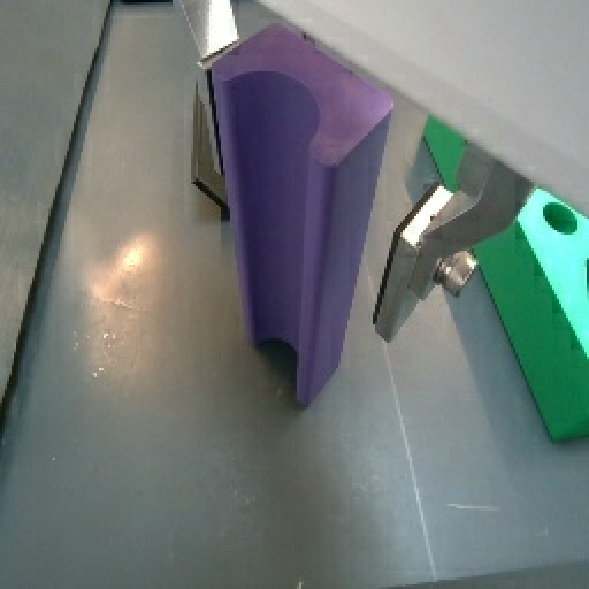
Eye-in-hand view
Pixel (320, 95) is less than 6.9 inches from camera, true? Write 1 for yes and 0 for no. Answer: 1
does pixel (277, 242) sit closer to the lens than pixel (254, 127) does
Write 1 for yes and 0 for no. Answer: 0
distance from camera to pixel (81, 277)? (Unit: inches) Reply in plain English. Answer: Roughly 10.7 inches.
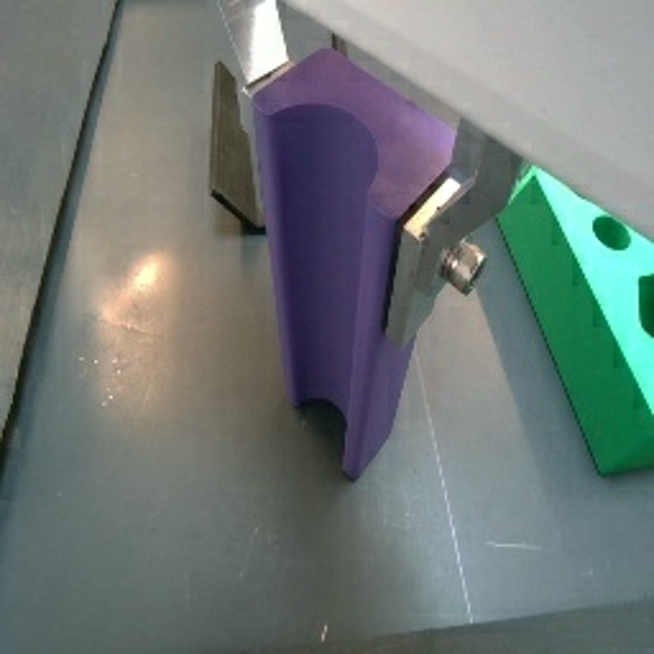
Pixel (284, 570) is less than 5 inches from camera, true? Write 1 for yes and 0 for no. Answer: 0
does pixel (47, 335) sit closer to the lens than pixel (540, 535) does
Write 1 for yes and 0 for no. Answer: 0
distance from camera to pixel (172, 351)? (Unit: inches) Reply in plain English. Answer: Roughly 10.2 inches.
